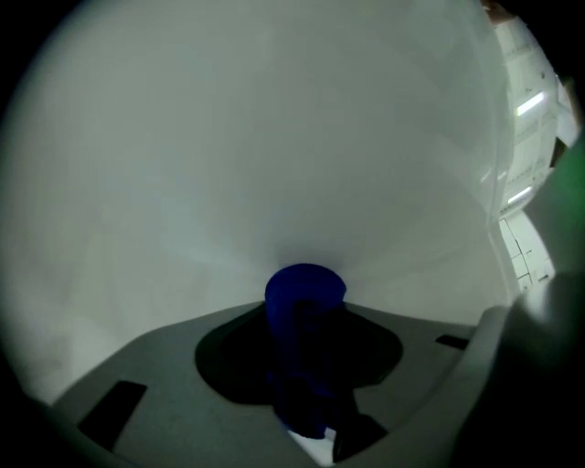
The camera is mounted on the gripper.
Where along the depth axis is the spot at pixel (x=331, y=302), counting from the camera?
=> 8.4 cm
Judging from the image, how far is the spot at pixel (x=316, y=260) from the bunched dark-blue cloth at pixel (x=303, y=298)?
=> 2.6 cm
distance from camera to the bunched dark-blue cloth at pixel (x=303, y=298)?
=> 8.5 cm
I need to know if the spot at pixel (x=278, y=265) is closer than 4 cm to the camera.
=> no
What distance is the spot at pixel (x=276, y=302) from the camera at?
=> 8.3 cm
